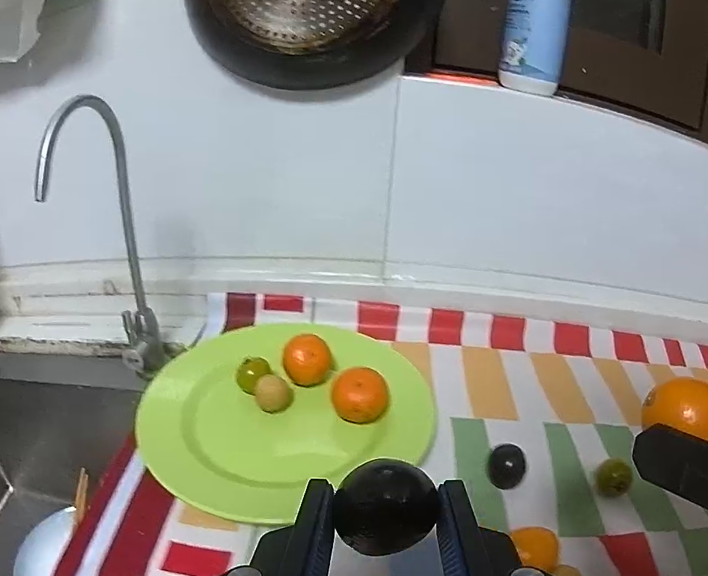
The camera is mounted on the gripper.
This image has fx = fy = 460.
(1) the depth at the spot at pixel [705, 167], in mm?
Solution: around 383 mm
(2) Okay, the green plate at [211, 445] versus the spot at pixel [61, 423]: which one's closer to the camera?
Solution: the green plate at [211, 445]
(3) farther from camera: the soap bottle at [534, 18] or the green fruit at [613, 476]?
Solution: the soap bottle
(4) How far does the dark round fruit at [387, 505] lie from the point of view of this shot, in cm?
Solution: around 10.0 cm
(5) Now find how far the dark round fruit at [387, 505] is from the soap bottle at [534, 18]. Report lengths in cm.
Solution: around 42.9 cm
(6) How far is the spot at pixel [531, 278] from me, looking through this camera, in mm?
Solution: around 458 mm
